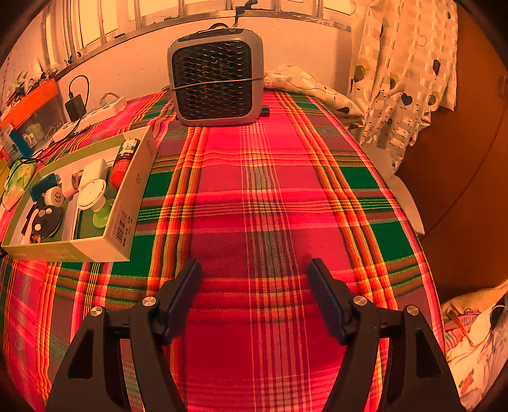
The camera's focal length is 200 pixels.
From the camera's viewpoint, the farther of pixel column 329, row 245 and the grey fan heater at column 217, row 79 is the grey fan heater at column 217, row 79.
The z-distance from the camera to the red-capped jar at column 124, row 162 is six inches.
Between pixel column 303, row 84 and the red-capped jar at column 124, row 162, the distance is fourteen inches.
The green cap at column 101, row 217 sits five inches from the camera.
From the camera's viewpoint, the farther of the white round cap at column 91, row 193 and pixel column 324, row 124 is pixel column 324, row 124.
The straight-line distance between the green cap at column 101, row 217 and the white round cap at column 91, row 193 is one inch.
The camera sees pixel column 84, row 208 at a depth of four inches.
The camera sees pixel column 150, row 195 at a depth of six inches.
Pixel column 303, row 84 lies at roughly thirteen inches from the camera.
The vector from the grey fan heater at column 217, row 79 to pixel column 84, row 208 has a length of seven inches.
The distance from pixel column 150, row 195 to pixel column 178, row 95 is five inches.
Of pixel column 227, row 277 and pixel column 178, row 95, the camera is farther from pixel column 178, row 95.
